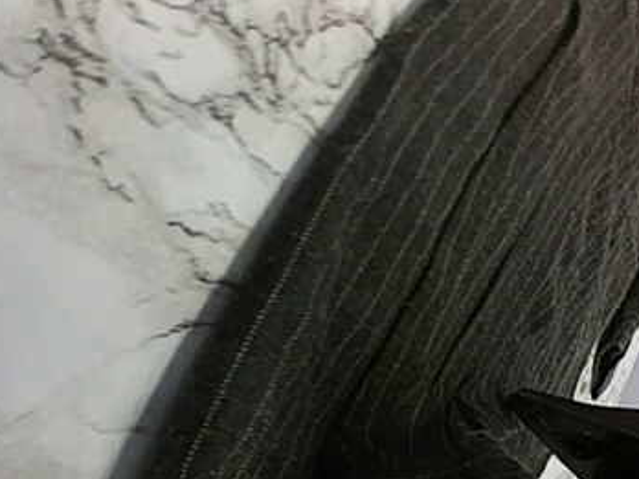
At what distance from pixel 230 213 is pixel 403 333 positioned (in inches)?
3.05

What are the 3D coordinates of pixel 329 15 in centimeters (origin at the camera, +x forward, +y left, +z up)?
(12.8, -0.2, 4.8)

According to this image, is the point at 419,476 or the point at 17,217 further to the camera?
the point at 419,476

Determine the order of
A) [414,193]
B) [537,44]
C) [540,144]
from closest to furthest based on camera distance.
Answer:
1. [414,193]
2. [537,44]
3. [540,144]

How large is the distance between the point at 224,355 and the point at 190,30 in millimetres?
61

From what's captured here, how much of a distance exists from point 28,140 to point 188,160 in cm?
3.2

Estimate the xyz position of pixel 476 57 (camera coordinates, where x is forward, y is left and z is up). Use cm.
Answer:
(16.6, -4.3, 5.2)

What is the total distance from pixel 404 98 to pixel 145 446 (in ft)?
0.325

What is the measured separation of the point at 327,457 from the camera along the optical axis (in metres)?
0.158

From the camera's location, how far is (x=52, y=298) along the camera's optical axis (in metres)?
0.098

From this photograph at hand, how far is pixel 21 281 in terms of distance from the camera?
9.2 cm

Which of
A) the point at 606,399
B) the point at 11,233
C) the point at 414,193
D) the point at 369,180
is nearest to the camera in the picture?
the point at 11,233

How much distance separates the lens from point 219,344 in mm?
130

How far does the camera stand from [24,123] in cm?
8.6

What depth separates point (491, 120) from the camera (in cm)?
18.6

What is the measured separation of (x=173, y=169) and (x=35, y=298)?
0.034 metres

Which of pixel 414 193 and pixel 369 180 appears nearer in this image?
pixel 369 180

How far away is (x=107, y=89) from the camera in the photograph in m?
0.095

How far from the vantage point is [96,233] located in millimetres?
101

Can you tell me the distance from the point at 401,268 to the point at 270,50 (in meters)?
0.076

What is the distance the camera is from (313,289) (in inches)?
5.19

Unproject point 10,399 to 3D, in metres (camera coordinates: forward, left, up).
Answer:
(0.096, 0.054, -0.027)

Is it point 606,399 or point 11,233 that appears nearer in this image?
point 11,233
